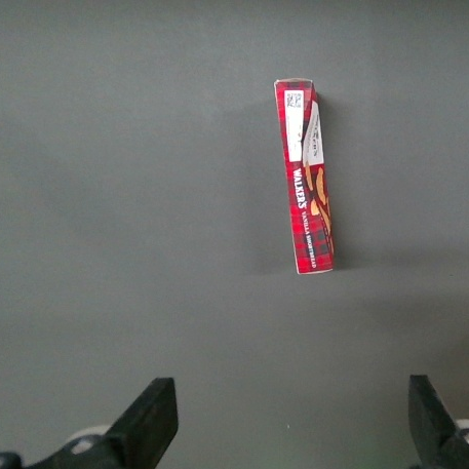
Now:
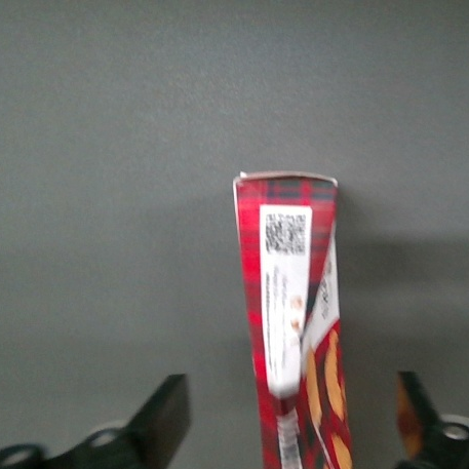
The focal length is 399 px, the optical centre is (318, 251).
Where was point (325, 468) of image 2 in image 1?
[314, 205]
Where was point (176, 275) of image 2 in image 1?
[242, 145]
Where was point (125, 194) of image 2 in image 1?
[217, 104]
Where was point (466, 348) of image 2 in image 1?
[389, 179]
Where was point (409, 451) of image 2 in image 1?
on the gripper
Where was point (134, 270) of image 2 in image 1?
[222, 143]
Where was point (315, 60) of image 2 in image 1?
[307, 32]
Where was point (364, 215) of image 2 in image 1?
[334, 110]
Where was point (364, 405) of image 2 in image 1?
[339, 211]
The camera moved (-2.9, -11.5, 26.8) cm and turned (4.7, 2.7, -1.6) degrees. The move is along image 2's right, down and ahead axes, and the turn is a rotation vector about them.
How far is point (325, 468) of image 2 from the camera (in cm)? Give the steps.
Same point in image 1: (314, 205)
Lens distortion: small
Corrected for the turn = (314, 205) rotated by (-4.7, -2.7, 1.6) degrees = (296, 238)
Parallax in y = 238 - 468 = -230 px
Pixels from centre = 238 - 251 = -13 px
Depth = (focal length * move down - pixels from centre * move ahead) / parallax = (399 * (-11.5) - (-13) * 26.8) / (-230) = (-4588.5 - (-348.4)) / (-230) = -4240.1 / (-230) = 18.4 cm
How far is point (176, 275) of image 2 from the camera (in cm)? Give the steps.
Same point in image 1: (242, 145)
Lens distortion: small
Corrected for the turn = (242, 145) rotated by (-4.7, -2.7, 1.6) degrees = (226, 176)
Parallax in y = 176 - 275 = -99 px
Pixels from centre = 176 - 251 = -75 px
Depth = (focal length * move down - pixels from centre * move ahead) / parallax = (399 * (-11.5) - (-75) * 26.8) / (-99) = (-4588.5 - (-2010)) / (-99) = -2578.5 / (-99) = 26.0 cm
